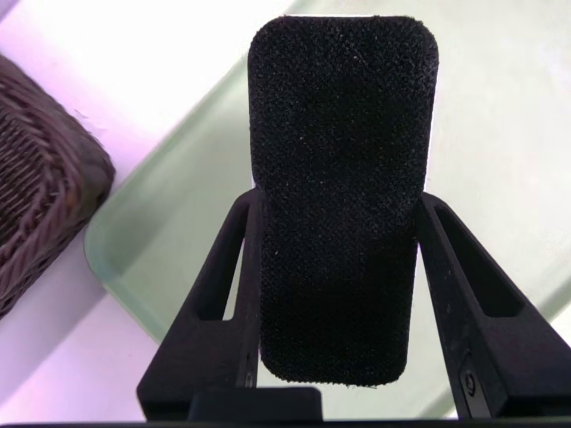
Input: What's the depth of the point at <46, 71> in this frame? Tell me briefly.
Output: The z-distance from the camera to the point at <46, 71> is 311mm.
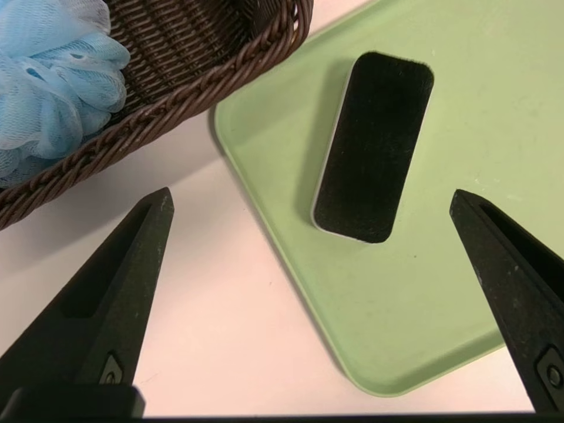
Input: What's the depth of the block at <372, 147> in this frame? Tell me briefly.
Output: The z-distance from the camera to the block at <372, 147> is 258mm.
